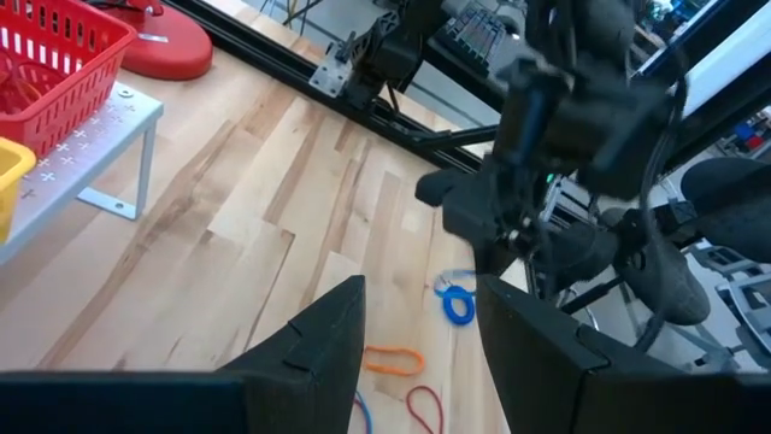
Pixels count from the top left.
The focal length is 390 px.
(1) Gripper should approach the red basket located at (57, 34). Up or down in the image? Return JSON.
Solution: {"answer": "up"}
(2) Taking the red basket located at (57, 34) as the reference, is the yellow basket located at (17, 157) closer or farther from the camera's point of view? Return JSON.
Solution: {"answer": "closer"}
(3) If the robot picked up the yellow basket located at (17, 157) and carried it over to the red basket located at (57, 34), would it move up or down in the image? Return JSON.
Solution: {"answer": "up"}
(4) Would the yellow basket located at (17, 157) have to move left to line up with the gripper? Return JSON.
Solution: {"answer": false}
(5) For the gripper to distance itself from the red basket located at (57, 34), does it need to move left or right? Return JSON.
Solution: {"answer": "right"}
